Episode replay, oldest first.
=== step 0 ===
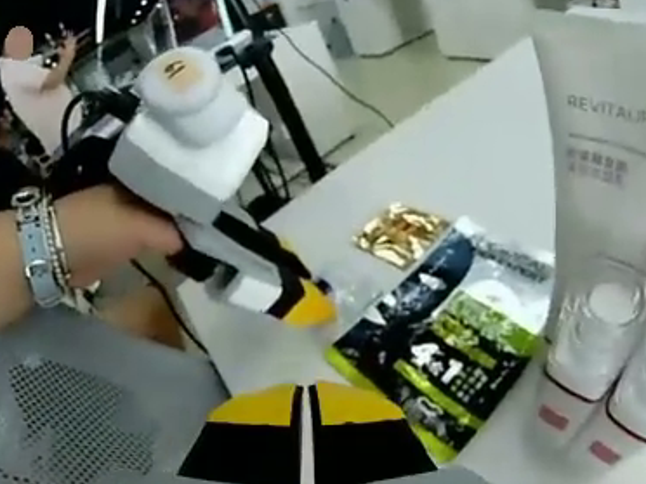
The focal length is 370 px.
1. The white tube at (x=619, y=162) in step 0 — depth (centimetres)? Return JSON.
{"result_cm": 8.3}
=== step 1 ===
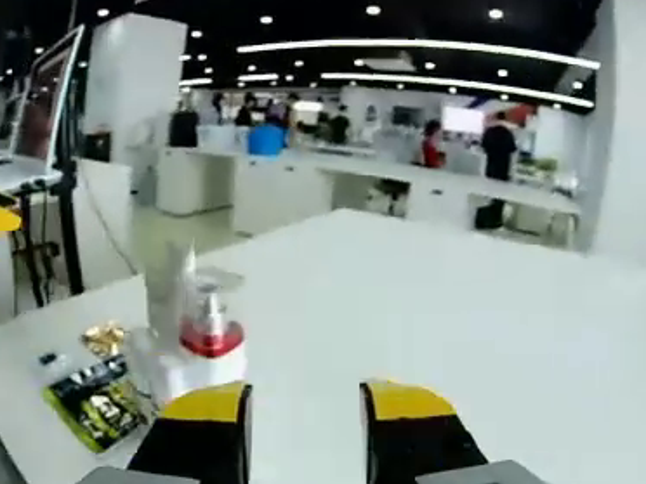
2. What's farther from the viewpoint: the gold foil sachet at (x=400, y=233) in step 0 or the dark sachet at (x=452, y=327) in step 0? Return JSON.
{"result": "gold foil sachet"}
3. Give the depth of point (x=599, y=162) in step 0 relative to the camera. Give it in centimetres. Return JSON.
{"result_cm": 8.9}
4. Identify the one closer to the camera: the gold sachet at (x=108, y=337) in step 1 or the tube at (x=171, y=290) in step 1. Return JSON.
{"result": "tube"}
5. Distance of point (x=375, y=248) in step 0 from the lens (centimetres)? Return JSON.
{"result_cm": 31.4}
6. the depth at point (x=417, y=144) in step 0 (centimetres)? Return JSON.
{"result_cm": 41.6}
